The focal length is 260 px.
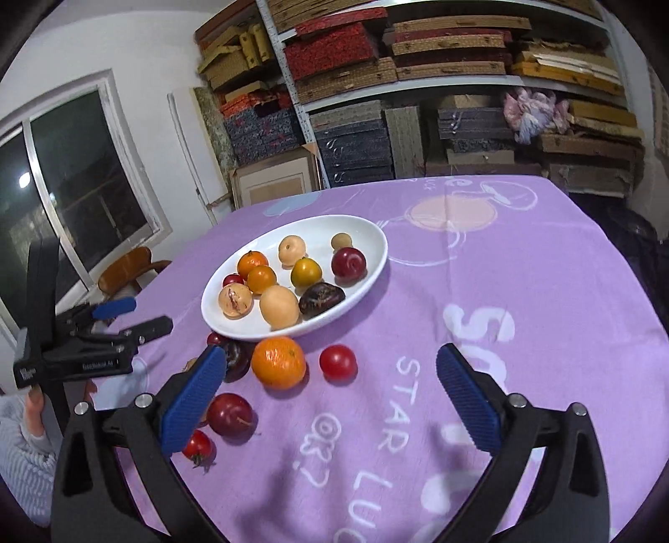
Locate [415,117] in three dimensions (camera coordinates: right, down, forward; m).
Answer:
(0.416, -0.779, 1.042)

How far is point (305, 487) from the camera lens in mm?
138

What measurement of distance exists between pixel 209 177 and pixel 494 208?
1618 millimetres

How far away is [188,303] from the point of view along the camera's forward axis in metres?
0.396

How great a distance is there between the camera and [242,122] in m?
1.412

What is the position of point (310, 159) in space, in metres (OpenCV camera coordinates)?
(-0.112, -0.625, 1.284)

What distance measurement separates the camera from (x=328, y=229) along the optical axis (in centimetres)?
40.5

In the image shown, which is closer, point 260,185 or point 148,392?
point 148,392

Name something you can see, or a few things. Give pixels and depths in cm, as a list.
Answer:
- white plate (368,234): 34.7 cm
- dark plum (230,414): 17.1 cm
- red tomato (338,362): 19.9 cm

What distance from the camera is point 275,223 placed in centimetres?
58.7

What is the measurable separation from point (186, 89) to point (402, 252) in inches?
68.09

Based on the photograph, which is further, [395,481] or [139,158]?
[139,158]

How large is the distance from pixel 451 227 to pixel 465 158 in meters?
0.936

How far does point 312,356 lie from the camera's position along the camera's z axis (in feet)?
0.793

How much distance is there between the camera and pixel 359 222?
1.208 ft

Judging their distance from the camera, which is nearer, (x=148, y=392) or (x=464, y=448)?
(x=464, y=448)

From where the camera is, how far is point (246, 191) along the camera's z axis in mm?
1526

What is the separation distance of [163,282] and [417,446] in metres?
0.597
